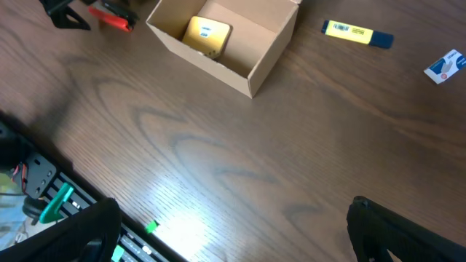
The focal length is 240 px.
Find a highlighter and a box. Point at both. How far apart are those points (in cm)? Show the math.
Highlighter: at (357, 33), depth ≈ 40.4 cm
Box: at (261, 19), depth ≈ 42.2 cm
Gap across the image ≈ 16.7 cm
Depth gap = 42.2 - 40.4 = 1.8 cm
Total distance = sqrt(gap across the image^2 + depth gap^2) = sqrt(16.7^2 + 1.8^2) = 16.8 cm
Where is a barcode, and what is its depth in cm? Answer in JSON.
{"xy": [340, 28], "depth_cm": 41.0}
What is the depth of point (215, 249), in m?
0.40
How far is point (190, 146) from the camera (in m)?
0.43
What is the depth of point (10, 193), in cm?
41.5
